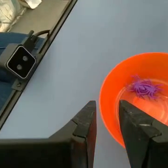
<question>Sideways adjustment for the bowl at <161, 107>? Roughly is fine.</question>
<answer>77 mm right</answer>
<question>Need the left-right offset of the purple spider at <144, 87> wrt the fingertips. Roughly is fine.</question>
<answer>60 mm right</answer>
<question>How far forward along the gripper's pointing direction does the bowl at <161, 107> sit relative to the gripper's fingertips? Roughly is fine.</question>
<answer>71 mm</answer>
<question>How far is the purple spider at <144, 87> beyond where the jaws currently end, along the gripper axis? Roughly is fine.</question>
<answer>91 mm</answer>
